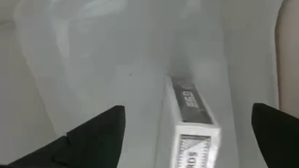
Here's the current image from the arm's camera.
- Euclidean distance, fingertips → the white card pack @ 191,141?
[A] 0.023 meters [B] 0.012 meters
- [A]
